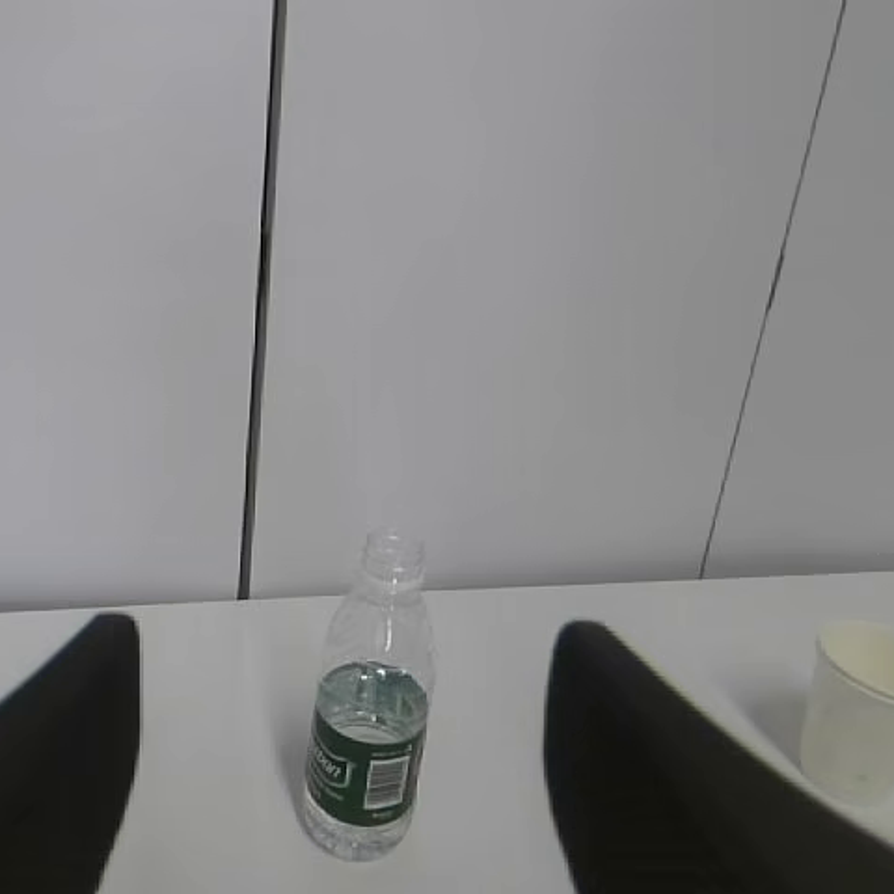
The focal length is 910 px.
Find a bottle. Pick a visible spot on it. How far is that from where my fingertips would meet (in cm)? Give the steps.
Where the fingertips would meet: pixel (354, 656), depth ≈ 12.0 cm
Bottle: pixel (367, 736), depth ≈ 43.9 cm
Forward = object depth - fingertip depth = 43.9 - 12.0 = 31.9 cm
Right of the fingertips ≈ 1.2 cm
Down from the fingertips ≈ 12.2 cm
Distance = √(forward² + right² + down²) = √(31.9² + 1.2² + 12.2²) = 34.2 cm
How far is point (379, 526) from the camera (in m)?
0.699
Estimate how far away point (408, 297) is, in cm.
63.1
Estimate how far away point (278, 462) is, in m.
0.656
